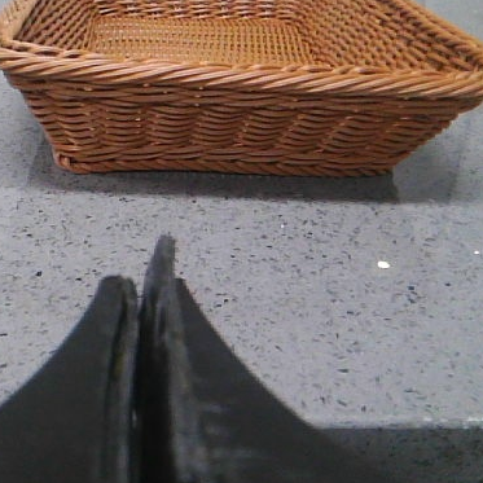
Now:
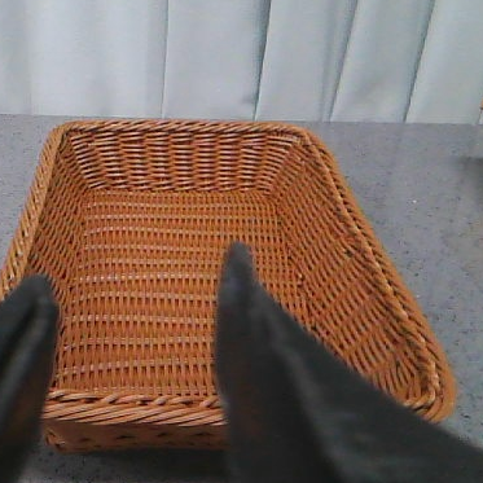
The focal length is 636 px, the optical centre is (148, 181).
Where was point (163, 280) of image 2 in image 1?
hidden
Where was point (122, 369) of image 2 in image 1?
hidden
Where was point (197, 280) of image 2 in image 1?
hidden
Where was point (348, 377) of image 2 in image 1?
on the gripper
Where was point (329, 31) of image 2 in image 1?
out of view
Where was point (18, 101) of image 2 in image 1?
out of view
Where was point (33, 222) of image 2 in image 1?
out of view
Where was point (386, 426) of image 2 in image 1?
on the gripper
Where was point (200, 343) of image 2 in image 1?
hidden
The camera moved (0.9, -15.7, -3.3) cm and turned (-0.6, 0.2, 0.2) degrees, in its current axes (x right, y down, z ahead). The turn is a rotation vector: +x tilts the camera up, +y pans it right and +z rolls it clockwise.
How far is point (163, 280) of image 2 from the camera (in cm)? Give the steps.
In image 1: hidden, so can't triangulate
Depth ≈ 47.8 cm
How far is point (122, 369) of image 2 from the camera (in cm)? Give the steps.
In image 1: hidden, so can't triangulate
Depth ≈ 39.5 cm
